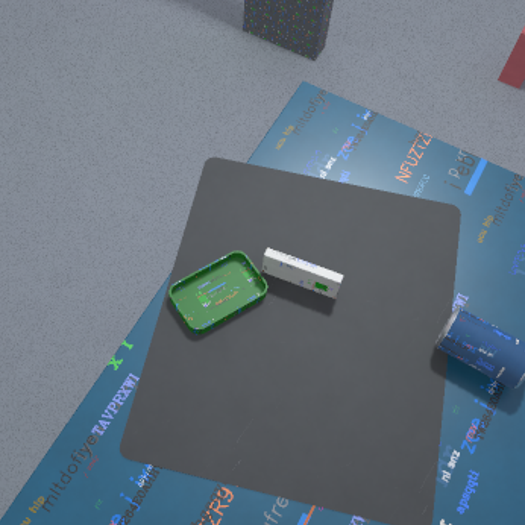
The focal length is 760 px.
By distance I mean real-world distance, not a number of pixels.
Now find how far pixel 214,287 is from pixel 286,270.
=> 11.0 cm
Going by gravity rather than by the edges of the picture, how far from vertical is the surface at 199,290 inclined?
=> 90°
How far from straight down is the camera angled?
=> 29°
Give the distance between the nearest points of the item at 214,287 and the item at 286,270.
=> 1.0 cm
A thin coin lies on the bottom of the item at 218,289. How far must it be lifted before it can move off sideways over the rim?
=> 1.6 cm
